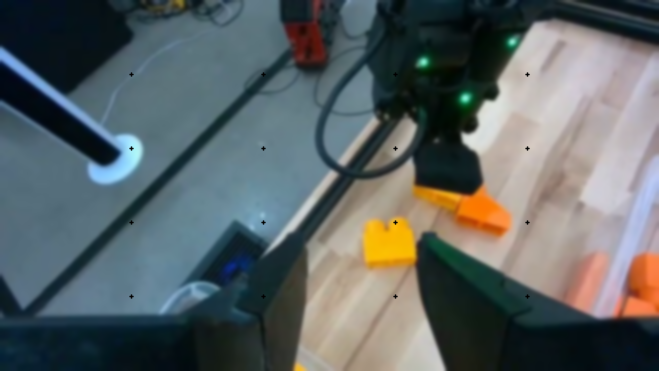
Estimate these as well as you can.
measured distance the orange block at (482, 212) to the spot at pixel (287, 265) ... 40.0cm.
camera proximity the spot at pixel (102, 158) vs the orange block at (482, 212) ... The orange block at (482, 212).
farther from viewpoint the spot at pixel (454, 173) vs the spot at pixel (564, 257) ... The spot at pixel (564, 257).
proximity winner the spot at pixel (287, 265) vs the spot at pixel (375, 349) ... The spot at pixel (287, 265).
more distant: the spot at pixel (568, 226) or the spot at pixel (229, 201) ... The spot at pixel (229, 201).
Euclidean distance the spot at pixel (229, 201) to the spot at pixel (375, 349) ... 124.0cm.
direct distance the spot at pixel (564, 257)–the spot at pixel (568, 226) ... 4.4cm.
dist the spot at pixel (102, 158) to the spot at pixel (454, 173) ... 186.5cm.
